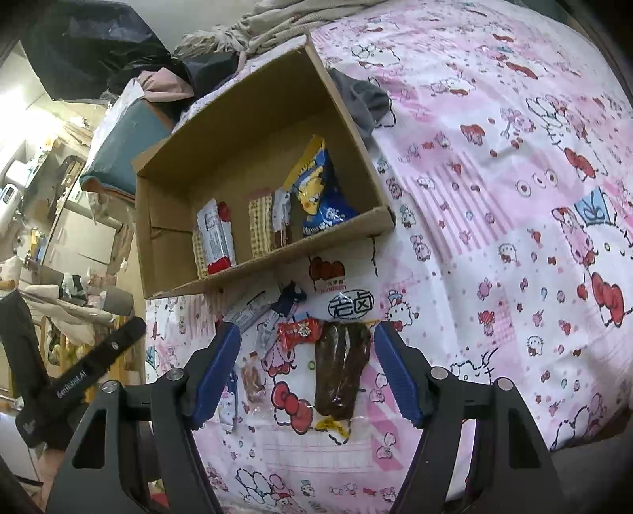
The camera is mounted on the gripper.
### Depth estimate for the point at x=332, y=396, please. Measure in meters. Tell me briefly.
Approximately 0.186 m.

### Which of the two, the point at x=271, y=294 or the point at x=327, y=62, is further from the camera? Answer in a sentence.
That would be the point at x=327, y=62.

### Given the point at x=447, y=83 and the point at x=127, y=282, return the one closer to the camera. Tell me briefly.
The point at x=447, y=83.

